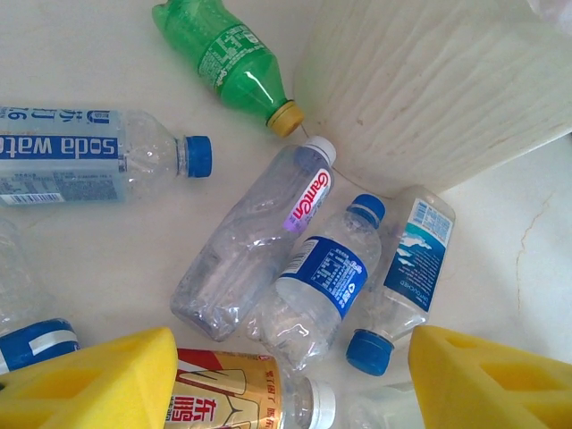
Scanning the image like a line of Arabic text, which would you come to first, the blue-labelled bottle at x=63, y=155 or the green bottle at x=235, y=63?
A: the blue-labelled bottle
B: the green bottle
B
Suppose the blue-labelled bottle at x=63, y=155 leans over sideways onto the green bottle at x=235, y=63. Which side of the blue-labelled bottle at x=63, y=155 should be propped, right or left, camera's view?
A: left
B: right
B
